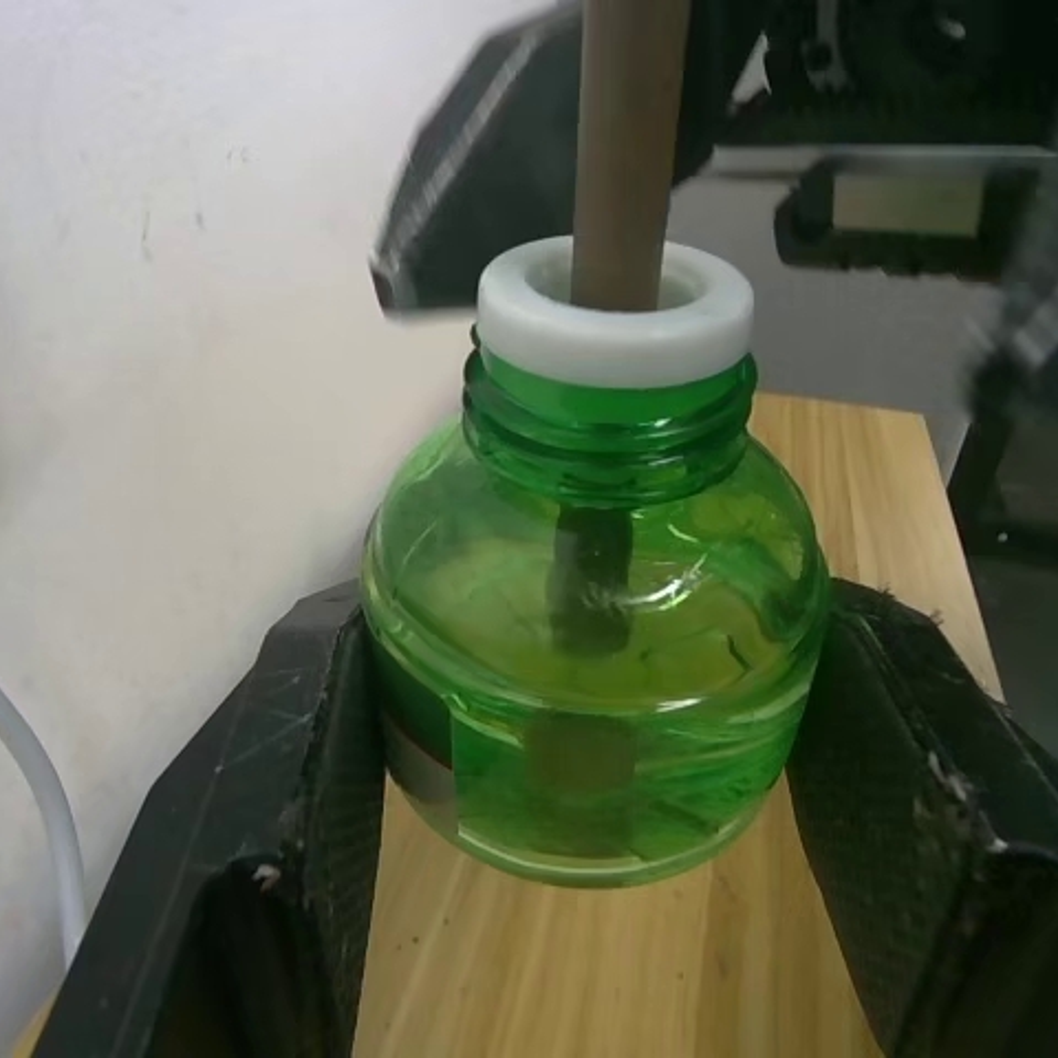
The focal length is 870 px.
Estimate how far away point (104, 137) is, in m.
0.251
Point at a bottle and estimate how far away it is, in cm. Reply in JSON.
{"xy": [598, 583], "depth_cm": 7.0}
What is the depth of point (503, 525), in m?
0.071
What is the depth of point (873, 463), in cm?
51.5
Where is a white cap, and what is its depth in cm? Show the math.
Location: (558, 340)
Opposite edges: (480, 305), (750, 322)
Span in pixels = √((750 − 480)² + (322 − 305)²) = 271 px
Physical span ≈ 2.0 cm
Distance from the camera = focal length × physical span / span in pixels = 870 × 2.0 / 271 = 6.4 cm
